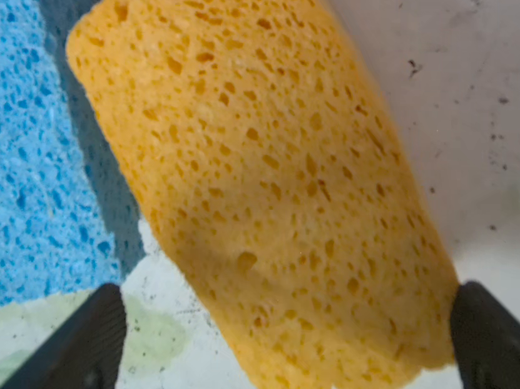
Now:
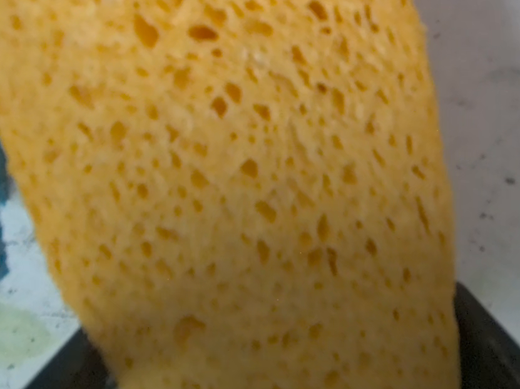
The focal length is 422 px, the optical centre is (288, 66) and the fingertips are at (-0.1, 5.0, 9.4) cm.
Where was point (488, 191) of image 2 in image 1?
[488, 114]
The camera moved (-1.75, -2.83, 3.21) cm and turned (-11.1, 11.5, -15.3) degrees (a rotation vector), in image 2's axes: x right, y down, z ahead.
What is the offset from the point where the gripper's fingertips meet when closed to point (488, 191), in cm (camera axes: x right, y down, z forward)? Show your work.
Same point in image 1: (488, 114)
Lens distortion: small
With the camera's turn undone = (488, 114) rotated by (11.1, -11.5, 15.3) degrees = (384, 69)
Shift in y = 69 - 191 = -122 px
Pixels from centre = 69 - 66 = 3 px
Depth = (focal length * move down - pixels from centre * move ahead) / shift = (422 * (-2.83) - 3 * 3.21) / (-122) = (-1194.26 - 9.63) / (-122) = -1203.89 / (-122) = 9.9 cm
Right of the camera: about 4.7 cm
Down from the camera: about 2.7 cm
From the fingertips = (right, down, depth) - fingertips = (4.7, 2.7, 9.9) - (-0.1, 5.0, 9.4) = (4.8, -2.3, 0.5) cm
Between the fingers? no
